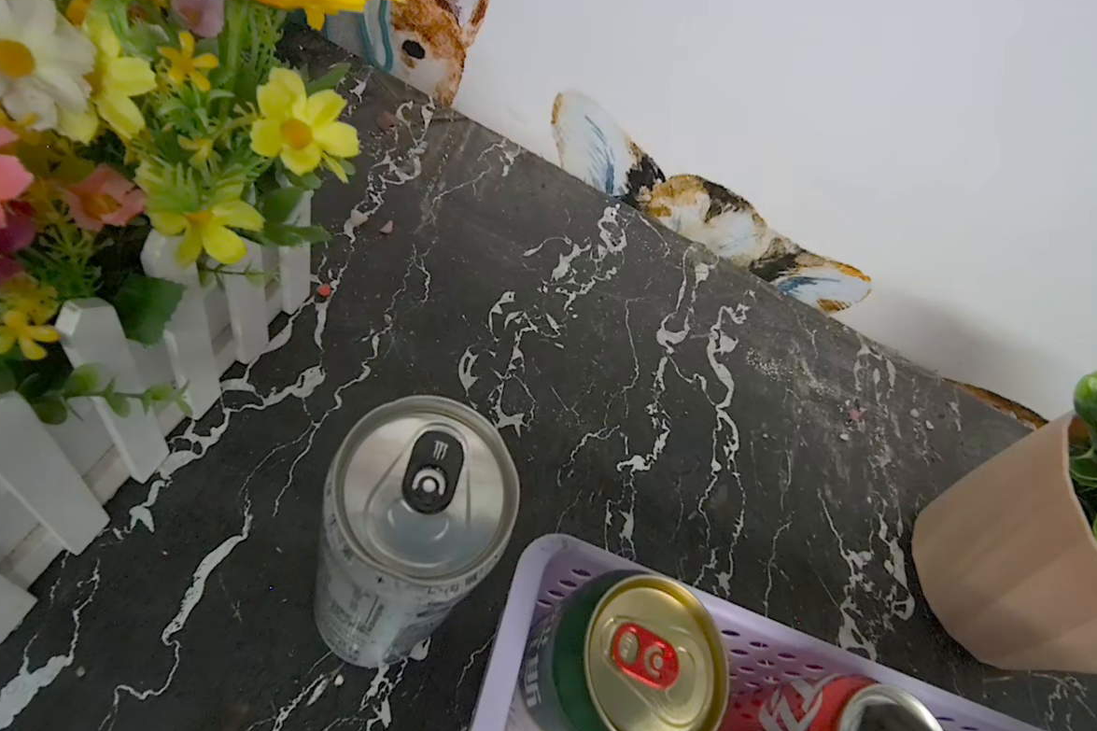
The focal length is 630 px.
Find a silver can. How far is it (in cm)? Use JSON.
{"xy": [418, 492], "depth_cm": 18.2}
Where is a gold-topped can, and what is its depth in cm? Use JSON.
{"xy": [617, 706], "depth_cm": 20.4}
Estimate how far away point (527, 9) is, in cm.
43.6
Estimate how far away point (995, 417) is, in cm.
53.3
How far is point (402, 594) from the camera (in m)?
0.175
